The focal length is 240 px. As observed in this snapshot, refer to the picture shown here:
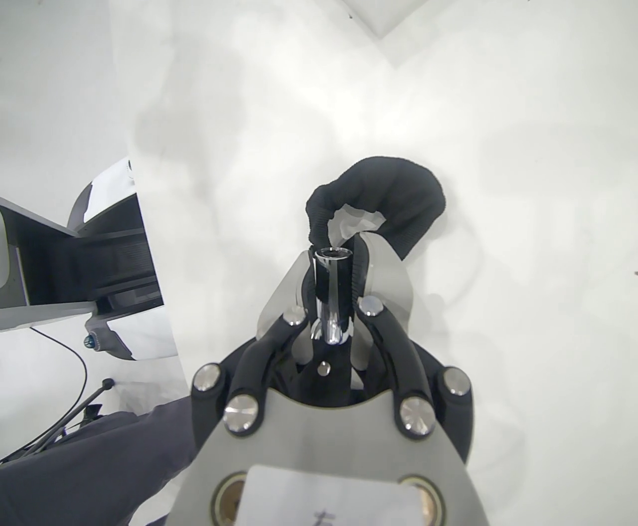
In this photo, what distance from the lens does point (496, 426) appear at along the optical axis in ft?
0.45

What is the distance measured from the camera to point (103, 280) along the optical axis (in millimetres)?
602

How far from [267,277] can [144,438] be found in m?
0.61

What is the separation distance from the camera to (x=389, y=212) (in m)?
0.14

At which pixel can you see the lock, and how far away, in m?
[330,294], 0.110 m

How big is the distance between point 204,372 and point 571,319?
7.16 inches

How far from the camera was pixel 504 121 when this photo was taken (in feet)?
0.43

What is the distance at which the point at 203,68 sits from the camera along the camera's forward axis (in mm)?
184

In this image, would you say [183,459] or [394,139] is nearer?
[394,139]

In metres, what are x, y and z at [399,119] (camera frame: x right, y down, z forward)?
(0.046, -0.081, 0.146)

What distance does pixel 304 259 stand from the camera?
11.6 cm

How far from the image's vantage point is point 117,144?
1.12 meters

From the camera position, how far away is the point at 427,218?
5.28 inches

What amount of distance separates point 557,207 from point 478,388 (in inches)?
4.45

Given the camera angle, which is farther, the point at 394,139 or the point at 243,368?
the point at 394,139

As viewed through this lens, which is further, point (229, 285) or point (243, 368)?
point (229, 285)

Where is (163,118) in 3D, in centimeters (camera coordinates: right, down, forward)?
(-14.1, -11.5, 19.7)

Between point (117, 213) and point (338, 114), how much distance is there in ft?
2.55
